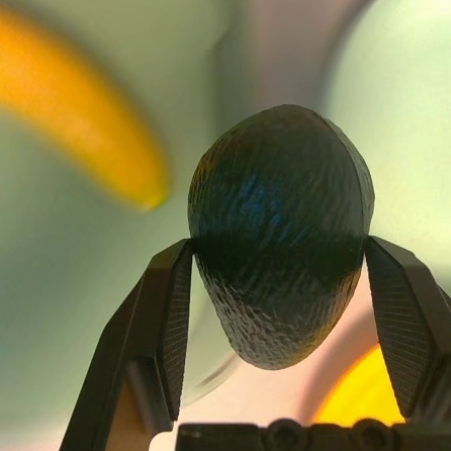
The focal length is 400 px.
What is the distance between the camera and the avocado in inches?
4.5
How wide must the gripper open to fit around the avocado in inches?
2.5
